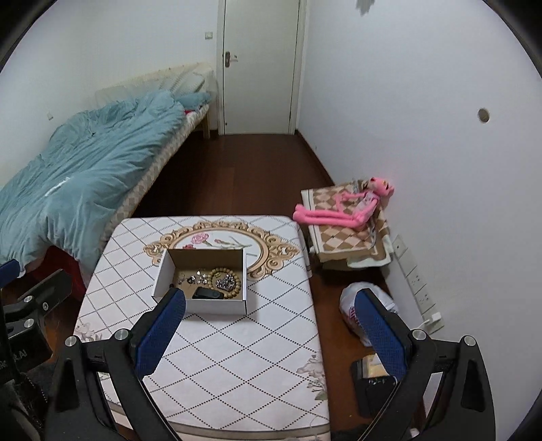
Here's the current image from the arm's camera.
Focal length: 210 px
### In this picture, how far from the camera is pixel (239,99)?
Somewhere near 203.7 cm.

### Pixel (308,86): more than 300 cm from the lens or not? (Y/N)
N

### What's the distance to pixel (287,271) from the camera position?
Somewhere near 48.1 cm.

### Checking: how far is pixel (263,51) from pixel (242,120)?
They're about 91.0 cm apart.

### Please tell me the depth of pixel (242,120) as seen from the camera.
Around 224.1 cm.

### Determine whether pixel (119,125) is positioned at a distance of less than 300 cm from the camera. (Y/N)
Y

